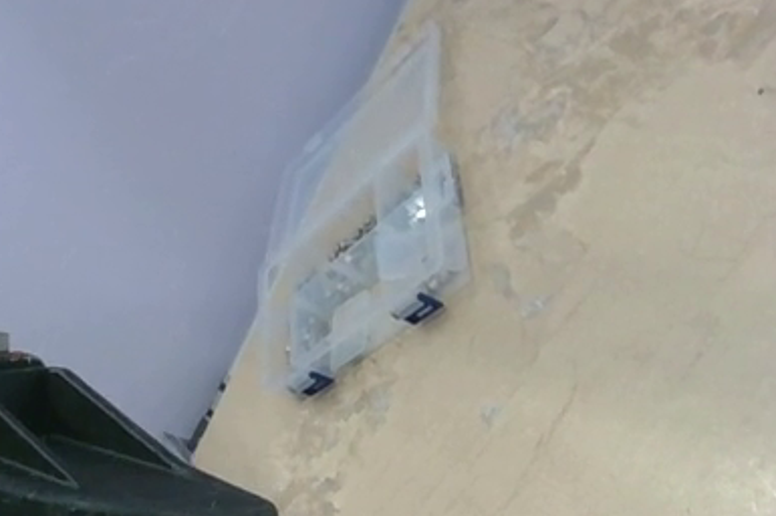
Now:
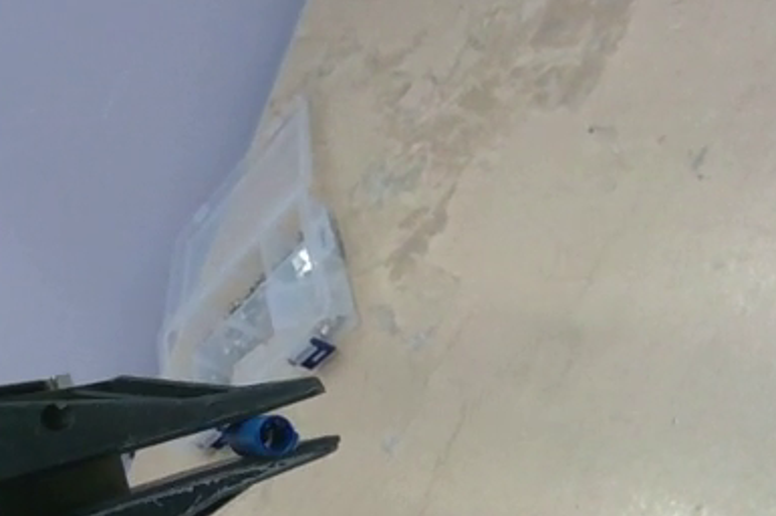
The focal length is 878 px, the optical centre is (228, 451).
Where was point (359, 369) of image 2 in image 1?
[466, 331]
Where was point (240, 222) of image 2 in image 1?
[355, 157]
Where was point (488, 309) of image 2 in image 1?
[616, 282]
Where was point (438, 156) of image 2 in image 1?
[579, 104]
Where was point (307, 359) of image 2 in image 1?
[411, 314]
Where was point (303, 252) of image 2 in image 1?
[419, 199]
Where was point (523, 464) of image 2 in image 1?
[633, 457]
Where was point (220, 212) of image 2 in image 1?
[335, 143]
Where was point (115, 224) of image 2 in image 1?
[224, 148]
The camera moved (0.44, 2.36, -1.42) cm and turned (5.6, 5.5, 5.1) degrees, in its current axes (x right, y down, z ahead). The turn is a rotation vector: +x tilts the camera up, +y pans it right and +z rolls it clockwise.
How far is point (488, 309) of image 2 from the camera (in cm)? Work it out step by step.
Match in image 1: (616, 282)
Lens distortion: small
With the camera's turn undone = (616, 282) rotated by (-5.6, -5.5, -5.1) degrees = (502, 346)
Parallax in y = 346 - 309 = 37 px
Pixels from centre = 346 - 451 = -105 px
Depth = (focal length · move down - pixels from centre · move ahead) / parallax = (878 · 2.36 - (-105) · (-1.42)) / 37 = (2072.08 - 149.1) / 37 = 1922.98 / 37 = 52.0 cm
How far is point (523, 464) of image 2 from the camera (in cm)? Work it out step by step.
Match in image 1: (633, 457)
Lens distortion: small
With the camera's turn undone = (633, 457) rotated by (-5.6, -5.5, -5.1) degrees = (539, 510)
Parallax in y = 510 - 464 = 46 px
Pixels from centre = 510 - 451 = 59 px
Depth = (focal length · move down - pixels from centre · move ahead) / parallax = (878 · 2.36 - 59 · (-1.42)) / 46 = (2072.08 - (-83.78)) / 46 = 2155.86 / 46 = 46.9 cm
